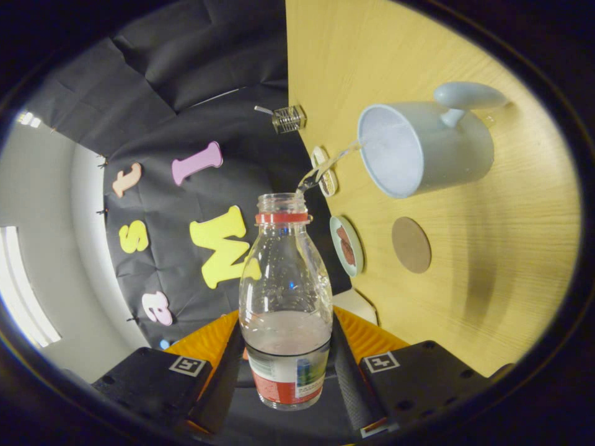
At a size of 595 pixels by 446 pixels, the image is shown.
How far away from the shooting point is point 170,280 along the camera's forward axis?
0.86 meters

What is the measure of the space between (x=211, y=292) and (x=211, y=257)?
19.6 cm

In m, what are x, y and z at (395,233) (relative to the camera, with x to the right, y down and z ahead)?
(0.163, 0.018, 0.308)

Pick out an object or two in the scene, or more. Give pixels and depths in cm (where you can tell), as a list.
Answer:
- round brown coaster (411,244): 26.3 cm
- light blue cup (427,145): 8.6 cm
- clear plastic bottle (286,279)
- wooden table (501,248)
- small wire-wrapped glass jar (289,119)

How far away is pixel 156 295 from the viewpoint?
864 mm

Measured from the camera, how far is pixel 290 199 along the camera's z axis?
0.10 m

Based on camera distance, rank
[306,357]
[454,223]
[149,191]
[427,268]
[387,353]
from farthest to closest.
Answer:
[149,191] → [427,268] → [454,223] → [306,357] → [387,353]

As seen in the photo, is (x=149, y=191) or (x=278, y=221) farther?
(x=149, y=191)

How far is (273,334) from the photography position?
0.09 metres

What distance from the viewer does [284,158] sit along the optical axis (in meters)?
0.82

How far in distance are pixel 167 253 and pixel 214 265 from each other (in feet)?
0.94

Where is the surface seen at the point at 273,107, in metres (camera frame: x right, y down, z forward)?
(-0.105, -0.654, 0.842)

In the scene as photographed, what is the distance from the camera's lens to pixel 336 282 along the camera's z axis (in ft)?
2.51

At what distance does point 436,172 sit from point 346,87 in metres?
0.27

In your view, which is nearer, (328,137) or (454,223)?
(454,223)

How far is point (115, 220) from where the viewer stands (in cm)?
91.1

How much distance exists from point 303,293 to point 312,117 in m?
0.57

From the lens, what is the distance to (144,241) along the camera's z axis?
88.2 cm
